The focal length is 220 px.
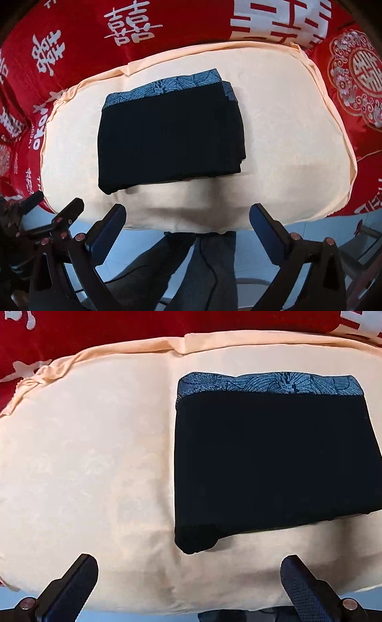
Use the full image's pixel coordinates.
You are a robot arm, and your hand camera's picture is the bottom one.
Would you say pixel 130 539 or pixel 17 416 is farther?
pixel 17 416

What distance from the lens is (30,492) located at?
336 mm

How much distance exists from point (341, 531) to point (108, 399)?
0.434 meters

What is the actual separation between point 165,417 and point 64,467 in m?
0.193

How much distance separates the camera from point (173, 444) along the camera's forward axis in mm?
325

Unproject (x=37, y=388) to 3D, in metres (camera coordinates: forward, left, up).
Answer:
(0.432, 0.374, 0.206)

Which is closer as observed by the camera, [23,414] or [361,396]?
[361,396]

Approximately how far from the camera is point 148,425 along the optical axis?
339mm

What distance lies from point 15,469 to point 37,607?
43.4 centimetres

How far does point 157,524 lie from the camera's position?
29.0cm

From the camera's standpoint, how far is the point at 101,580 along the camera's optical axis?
0.283 meters

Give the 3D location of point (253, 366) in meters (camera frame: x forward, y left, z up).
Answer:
(0.362, -0.112, 0.183)

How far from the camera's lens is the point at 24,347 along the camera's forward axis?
35.9 cm

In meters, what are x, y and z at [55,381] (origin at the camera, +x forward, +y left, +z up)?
(0.429, 0.318, 0.210)

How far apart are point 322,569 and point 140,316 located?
54.0 cm

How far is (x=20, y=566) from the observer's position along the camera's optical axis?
0.315 m

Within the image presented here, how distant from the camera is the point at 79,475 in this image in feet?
1.077

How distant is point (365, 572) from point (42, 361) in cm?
78.7

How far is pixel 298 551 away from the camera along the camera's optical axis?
0.261 m

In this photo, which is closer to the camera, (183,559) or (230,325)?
(183,559)

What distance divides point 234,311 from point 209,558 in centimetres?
44.3
